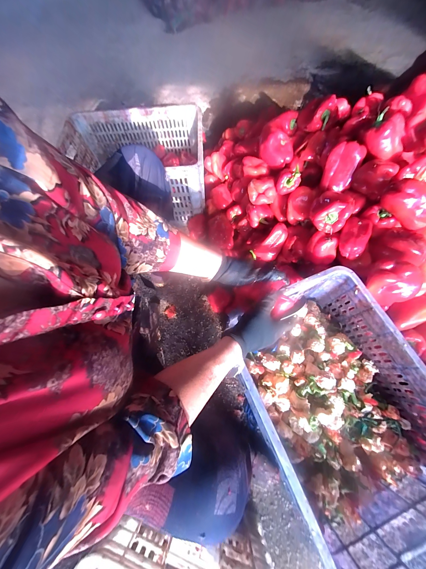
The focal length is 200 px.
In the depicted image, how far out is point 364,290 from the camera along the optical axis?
1.593 feet

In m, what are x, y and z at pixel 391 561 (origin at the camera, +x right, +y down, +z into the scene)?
(0.318, 0.492, 0.365)

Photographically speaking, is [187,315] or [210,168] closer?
[187,315]

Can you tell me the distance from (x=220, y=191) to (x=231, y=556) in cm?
97.6

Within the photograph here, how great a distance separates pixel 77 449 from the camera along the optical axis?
0.156m

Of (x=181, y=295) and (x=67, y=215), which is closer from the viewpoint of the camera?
(x=67, y=215)

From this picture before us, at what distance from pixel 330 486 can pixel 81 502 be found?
57.3 centimetres

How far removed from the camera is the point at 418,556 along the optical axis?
0.354 meters

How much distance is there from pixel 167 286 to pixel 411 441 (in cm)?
82.6

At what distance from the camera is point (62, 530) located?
136 mm

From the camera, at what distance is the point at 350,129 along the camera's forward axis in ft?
1.830

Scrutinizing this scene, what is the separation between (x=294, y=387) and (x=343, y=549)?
0.300m

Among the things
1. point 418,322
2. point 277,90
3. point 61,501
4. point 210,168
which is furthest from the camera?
point 277,90

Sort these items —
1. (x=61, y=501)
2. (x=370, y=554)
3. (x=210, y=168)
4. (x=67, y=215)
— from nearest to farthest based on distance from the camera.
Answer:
1. (x=61, y=501)
2. (x=67, y=215)
3. (x=370, y=554)
4. (x=210, y=168)

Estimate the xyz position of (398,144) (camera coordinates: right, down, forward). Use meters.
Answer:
(0.448, -0.339, 0.496)

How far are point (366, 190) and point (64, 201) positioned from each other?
25.86 inches

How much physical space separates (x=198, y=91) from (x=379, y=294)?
1.553 metres

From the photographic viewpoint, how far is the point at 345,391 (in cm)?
50.0

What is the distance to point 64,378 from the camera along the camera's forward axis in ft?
0.498

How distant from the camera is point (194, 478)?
0.777 ft

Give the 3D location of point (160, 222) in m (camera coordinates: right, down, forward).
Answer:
(-0.087, -0.102, 0.338)

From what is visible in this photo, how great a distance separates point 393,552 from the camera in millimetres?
375

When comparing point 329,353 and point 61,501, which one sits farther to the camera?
point 329,353
